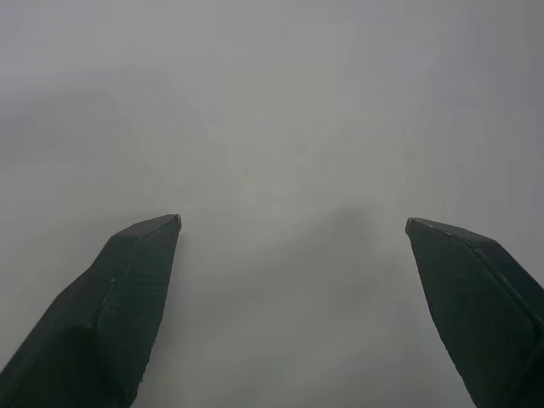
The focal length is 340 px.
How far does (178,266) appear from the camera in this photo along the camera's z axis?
0.335 feet

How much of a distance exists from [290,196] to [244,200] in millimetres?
16

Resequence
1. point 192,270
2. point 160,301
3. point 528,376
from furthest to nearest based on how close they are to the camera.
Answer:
1. point 192,270
2. point 160,301
3. point 528,376

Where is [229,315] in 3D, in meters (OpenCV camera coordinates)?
(-0.012, 0.033, 0.098)

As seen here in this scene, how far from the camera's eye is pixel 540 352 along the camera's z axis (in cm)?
5.4

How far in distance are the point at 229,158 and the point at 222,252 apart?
0.03 m

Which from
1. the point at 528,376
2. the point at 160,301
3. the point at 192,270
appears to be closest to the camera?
the point at 528,376

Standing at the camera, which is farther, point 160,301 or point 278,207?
point 278,207

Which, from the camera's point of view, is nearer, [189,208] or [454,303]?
[454,303]

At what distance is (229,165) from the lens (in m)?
0.12

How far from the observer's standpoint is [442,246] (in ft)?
0.27

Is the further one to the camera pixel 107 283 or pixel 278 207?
pixel 278 207

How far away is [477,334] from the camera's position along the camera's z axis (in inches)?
2.63

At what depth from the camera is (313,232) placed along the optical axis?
11.1 cm

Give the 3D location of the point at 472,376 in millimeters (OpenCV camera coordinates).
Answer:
(41, 35, 67)

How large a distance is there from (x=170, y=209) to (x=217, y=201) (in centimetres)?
1.5

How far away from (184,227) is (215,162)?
0.082 ft

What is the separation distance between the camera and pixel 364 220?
113 mm

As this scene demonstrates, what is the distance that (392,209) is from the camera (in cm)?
11.5

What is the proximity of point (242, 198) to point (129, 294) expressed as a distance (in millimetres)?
55

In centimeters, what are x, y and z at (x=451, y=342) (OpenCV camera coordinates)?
(4.0, 3.1, 7.4)

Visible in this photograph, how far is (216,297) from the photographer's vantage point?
10.0 cm
